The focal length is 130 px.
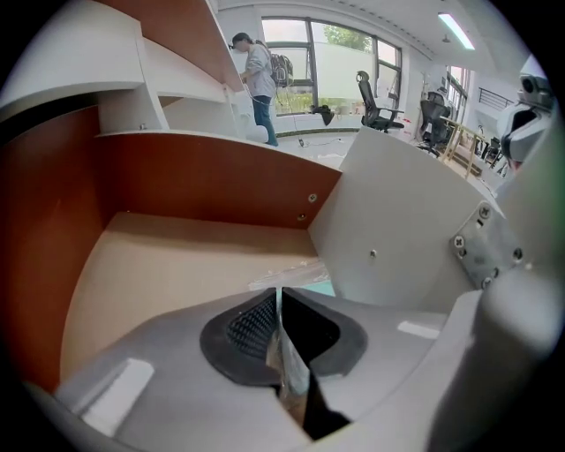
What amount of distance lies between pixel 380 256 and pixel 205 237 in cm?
18.1

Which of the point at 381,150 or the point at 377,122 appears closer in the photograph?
the point at 381,150

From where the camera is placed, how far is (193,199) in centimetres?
13.0

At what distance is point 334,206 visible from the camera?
154 mm

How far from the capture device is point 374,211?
0.355ft

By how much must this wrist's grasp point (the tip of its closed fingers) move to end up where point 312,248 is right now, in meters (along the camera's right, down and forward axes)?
(0.038, -0.019, 0.070)

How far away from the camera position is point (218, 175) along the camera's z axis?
11.9 centimetres

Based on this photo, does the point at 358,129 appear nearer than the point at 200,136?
No

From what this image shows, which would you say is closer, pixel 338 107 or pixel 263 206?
pixel 263 206

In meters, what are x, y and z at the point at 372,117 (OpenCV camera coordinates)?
(1.325, -1.502, 1.337)

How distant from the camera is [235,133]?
50.0cm

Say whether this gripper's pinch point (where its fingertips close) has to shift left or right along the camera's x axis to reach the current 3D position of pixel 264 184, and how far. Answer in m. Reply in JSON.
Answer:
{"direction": "left", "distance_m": 0.023}

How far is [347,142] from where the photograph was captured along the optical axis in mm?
1963

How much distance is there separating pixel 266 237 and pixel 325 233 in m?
0.077

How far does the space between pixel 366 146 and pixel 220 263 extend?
196 mm

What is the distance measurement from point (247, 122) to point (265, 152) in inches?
56.76

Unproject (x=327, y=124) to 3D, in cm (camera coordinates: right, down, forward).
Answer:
(104.8, -215.0, 235.8)

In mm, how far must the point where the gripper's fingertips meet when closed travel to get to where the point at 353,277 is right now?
72

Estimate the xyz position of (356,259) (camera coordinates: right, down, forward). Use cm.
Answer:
(8.0, 3.7, 12.4)

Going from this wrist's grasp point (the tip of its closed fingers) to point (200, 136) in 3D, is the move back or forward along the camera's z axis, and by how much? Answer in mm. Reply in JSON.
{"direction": "back", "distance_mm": 20}

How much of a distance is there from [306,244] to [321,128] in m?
3.193

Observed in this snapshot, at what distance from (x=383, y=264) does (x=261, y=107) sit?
1837 mm

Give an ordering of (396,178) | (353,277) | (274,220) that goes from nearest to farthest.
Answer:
1. (396,178)
2. (353,277)
3. (274,220)

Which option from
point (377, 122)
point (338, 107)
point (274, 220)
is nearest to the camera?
point (274, 220)

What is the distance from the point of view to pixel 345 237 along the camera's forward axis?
0.138 meters

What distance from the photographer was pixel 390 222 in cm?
9.4

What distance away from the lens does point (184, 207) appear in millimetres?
133
